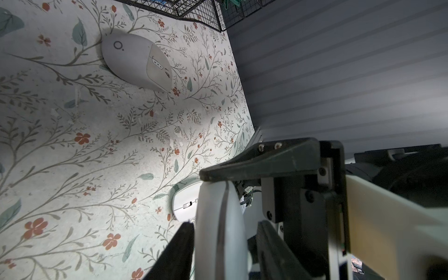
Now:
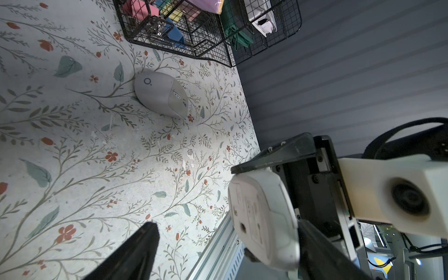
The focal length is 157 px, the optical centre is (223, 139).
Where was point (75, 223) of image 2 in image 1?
[46, 216]
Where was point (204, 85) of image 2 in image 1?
[190, 53]
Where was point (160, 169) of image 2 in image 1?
[145, 150]
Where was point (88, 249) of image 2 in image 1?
[66, 241]
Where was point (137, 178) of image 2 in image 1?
[117, 161]
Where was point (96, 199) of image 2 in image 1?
[69, 188]
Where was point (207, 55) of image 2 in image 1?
[192, 15]
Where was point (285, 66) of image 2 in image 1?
[281, 30]
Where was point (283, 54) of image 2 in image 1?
[279, 16]
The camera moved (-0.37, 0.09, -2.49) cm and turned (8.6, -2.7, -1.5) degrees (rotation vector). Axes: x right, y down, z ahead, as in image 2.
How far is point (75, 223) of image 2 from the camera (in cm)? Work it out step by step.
Same point in image 1: (46, 216)
Lens distortion: small, but non-square pixels can throw off triangulation
Depth ≈ 17.4 cm
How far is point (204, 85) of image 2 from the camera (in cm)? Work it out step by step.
Same point in image 1: (190, 53)
Lens distortion: small, but non-square pixels can throw off triangulation
Depth ≈ 43.1 cm
